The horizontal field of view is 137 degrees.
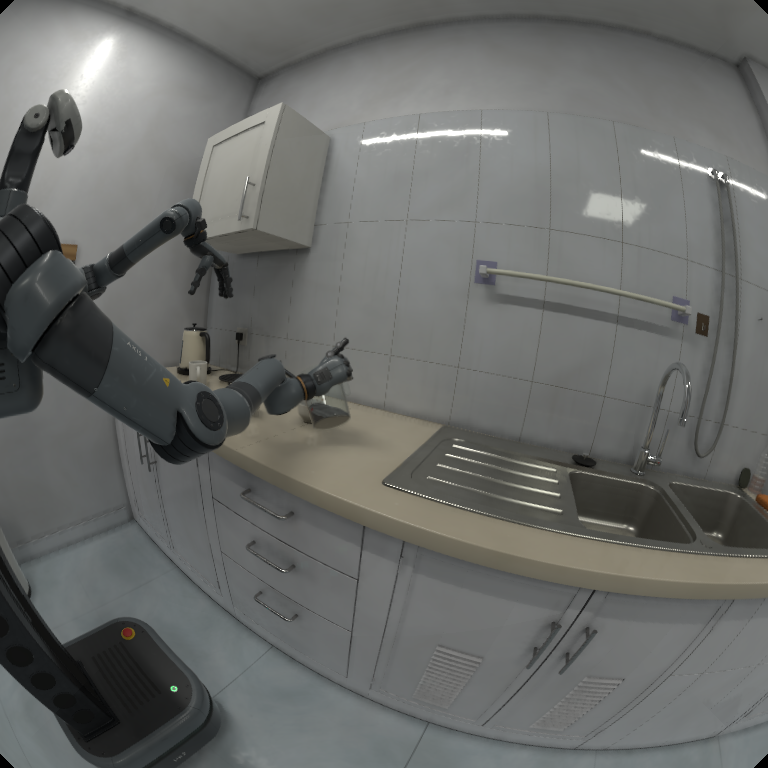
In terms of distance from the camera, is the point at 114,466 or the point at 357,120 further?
the point at 114,466

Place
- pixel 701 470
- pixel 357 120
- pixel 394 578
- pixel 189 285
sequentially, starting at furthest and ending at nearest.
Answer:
pixel 189 285
pixel 357 120
pixel 701 470
pixel 394 578

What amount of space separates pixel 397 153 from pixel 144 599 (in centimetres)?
206.5

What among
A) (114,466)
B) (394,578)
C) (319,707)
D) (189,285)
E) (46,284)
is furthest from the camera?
(189,285)

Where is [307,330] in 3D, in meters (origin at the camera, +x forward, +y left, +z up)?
(1.297, 0.318, 0.222)

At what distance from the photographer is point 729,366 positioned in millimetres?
617

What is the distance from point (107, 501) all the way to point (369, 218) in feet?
6.03

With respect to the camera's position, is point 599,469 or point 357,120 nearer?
point 599,469

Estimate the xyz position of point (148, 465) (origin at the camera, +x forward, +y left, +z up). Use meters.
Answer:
(0.939, 0.870, -0.301)

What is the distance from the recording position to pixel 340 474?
2.171 feet

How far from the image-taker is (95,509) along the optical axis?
1.07 m

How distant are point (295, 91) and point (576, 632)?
7.804ft

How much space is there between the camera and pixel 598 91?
0.64 metres

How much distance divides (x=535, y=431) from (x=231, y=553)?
104.0 centimetres

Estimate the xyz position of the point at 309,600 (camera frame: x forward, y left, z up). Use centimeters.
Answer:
(69.0, 19.4, -56.4)

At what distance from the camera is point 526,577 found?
446 millimetres

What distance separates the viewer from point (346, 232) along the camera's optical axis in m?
1.16

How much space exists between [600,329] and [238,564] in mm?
1336

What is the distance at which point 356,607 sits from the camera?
0.62 meters

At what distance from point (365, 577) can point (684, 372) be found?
2.997ft

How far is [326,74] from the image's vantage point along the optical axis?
1.10 meters

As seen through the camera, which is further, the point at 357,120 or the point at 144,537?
the point at 144,537

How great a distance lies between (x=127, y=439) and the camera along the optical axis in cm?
111.5
